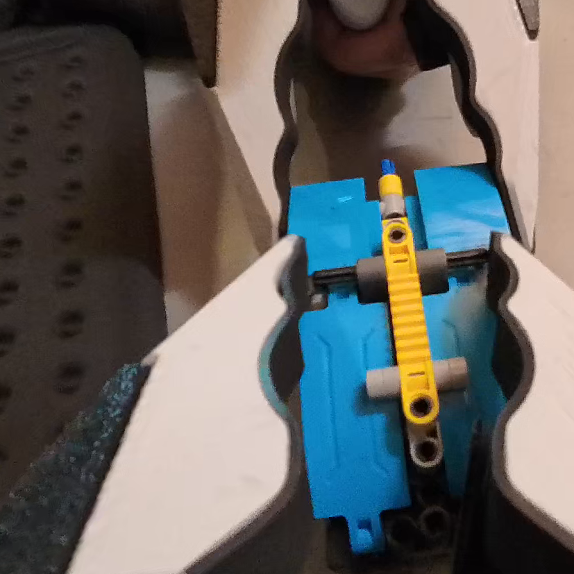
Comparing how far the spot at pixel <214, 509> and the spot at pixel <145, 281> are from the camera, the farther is the spot at pixel <145, 281>.
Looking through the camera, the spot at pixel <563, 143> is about 9.0 inches away.
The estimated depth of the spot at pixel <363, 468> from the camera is 5.2 inches.
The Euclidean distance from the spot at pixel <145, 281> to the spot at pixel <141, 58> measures 6.2 inches.
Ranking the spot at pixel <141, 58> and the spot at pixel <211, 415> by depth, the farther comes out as the spot at pixel <141, 58>.
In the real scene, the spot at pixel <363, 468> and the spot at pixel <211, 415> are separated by 2.3 inches, point to point.
